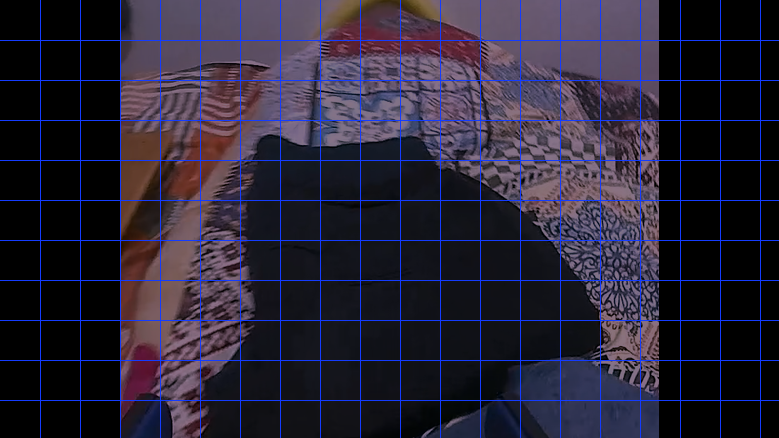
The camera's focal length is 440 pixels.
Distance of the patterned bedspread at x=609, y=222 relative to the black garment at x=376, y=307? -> 22.0 centimetres
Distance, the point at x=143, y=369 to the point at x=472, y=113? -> 45.3 centimetres
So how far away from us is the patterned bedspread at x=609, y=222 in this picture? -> 34.9 centimetres
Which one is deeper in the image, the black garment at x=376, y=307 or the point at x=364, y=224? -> the point at x=364, y=224
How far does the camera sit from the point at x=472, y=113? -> 52.7 centimetres
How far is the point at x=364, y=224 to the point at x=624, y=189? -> 26.6 centimetres
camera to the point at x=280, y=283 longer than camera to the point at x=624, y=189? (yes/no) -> no
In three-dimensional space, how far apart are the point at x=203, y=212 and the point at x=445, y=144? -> 28.7 centimetres
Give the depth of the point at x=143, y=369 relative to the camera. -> 26.4 centimetres
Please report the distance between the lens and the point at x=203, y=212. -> 42.8 centimetres
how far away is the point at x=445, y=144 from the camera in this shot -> 51.8 centimetres
